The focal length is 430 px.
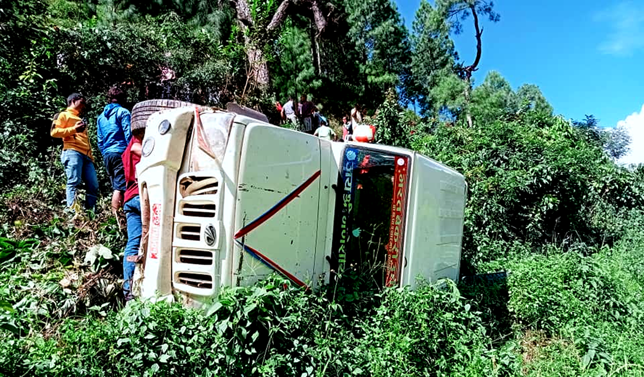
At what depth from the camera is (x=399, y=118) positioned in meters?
7.87

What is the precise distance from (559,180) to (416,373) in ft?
19.9

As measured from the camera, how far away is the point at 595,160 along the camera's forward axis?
380 inches

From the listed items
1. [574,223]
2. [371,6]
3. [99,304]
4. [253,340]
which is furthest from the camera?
[371,6]

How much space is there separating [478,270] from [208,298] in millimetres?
4501

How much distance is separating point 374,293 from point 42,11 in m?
4.93

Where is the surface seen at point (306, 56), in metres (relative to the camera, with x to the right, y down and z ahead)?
(-0.62, -5.27, 17.27)

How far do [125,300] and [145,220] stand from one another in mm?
780

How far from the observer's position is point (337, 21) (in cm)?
1767

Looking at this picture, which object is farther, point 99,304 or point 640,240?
point 640,240

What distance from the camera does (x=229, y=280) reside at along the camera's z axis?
117 inches

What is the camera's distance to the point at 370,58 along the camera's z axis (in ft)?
66.3

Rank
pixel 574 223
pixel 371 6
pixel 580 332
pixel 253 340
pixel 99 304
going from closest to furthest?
pixel 253 340, pixel 99 304, pixel 580 332, pixel 574 223, pixel 371 6

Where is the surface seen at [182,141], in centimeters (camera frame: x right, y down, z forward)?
(-100, -34, 310)

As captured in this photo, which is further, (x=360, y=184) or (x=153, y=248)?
(x=360, y=184)

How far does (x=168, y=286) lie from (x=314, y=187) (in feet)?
4.31

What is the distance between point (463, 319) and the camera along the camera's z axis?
3801 millimetres

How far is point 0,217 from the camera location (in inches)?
167

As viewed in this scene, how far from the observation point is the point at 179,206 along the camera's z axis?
3.11 m

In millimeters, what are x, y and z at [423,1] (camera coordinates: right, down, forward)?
(5753, -10610, 24594)

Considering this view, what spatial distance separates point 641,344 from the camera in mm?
4578

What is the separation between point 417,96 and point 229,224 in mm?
22080

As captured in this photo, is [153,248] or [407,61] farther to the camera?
[407,61]
